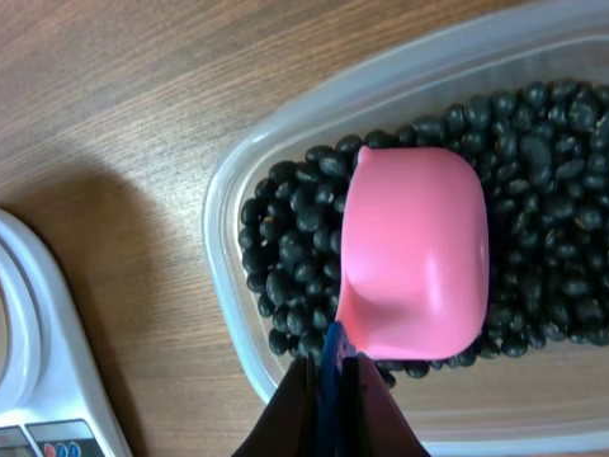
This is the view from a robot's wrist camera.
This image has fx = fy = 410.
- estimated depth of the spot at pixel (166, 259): 10.0 inches
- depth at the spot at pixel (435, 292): 4.8 inches
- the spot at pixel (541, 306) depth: 5.4 inches
